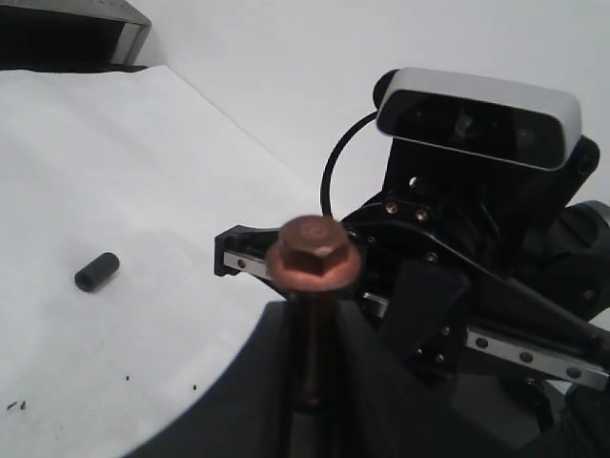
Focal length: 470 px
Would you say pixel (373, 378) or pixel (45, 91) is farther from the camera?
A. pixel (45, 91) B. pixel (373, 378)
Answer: A
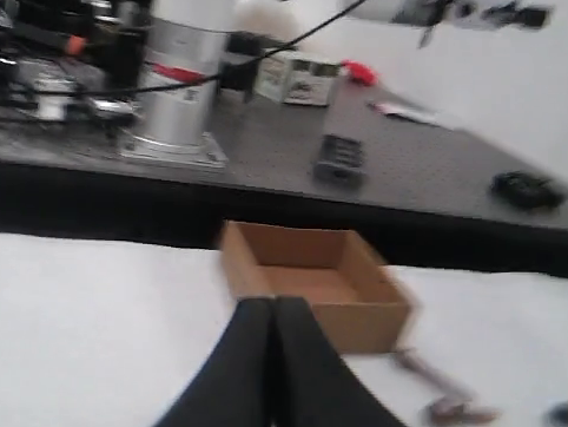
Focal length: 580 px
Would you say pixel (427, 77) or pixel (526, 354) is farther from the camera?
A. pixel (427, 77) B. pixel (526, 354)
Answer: A
